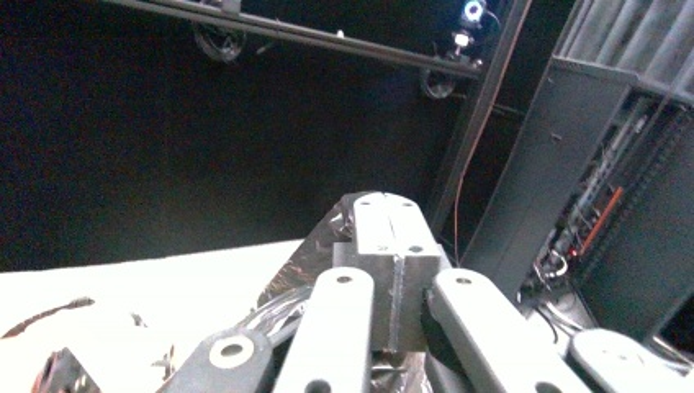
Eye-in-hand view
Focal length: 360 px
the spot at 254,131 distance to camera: 115 centimetres
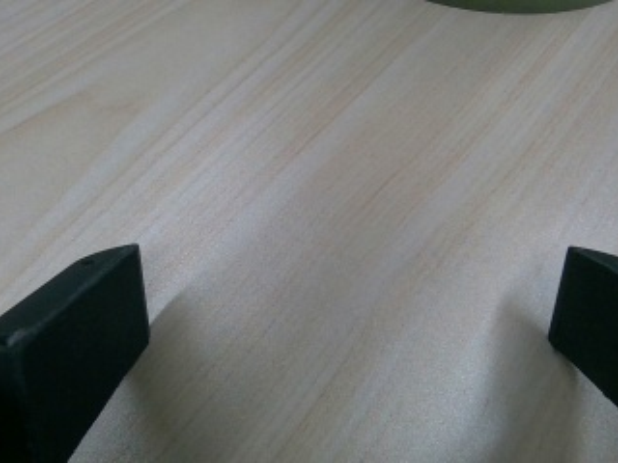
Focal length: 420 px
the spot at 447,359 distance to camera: 10 centimetres
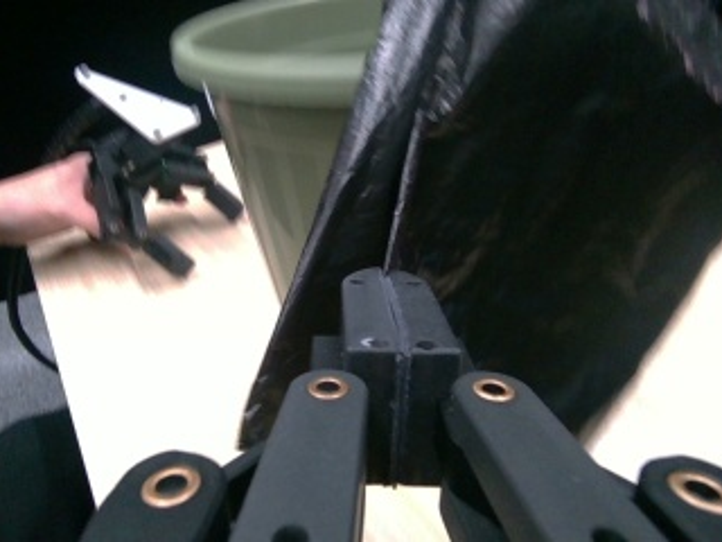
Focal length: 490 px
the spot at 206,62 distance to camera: 17 centimetres
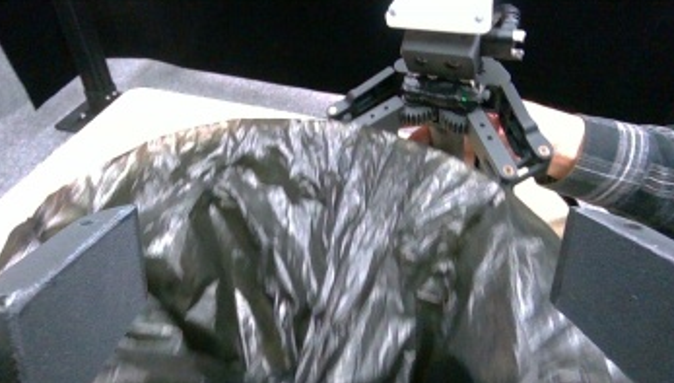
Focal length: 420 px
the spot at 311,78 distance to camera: 136 centimetres
